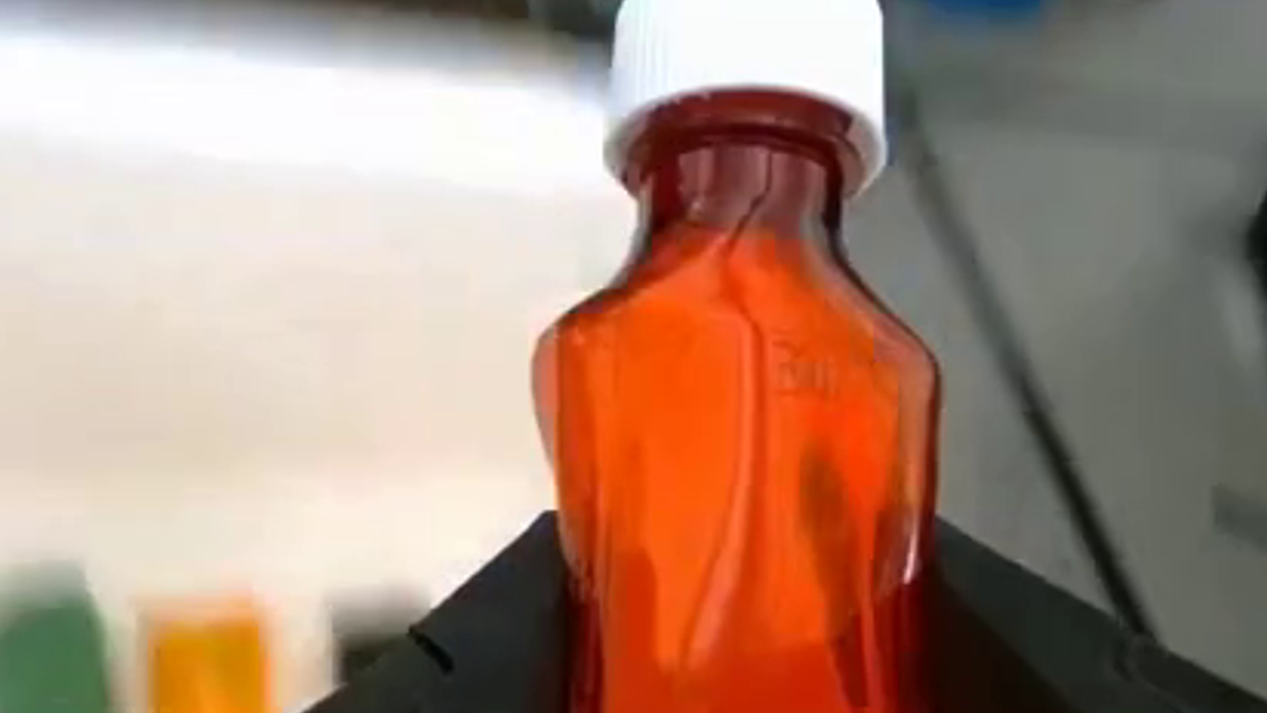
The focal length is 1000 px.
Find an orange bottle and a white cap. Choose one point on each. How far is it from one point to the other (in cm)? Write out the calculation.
Orange bottle: at (733, 376), depth ≈ 8.2 cm
White cap: at (745, 16), depth ≈ 9.1 cm
Offset in the image plane ≈ 3.3 cm
Depth offset = 9.1 - 8.2 = 0.9 cm
Distance = √(offset in the image plane² + depth offset²) = √(3.3² + 0.9²) = 3.4 cm
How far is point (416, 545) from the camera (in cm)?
43.2
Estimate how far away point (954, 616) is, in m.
0.081
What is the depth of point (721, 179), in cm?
9.2
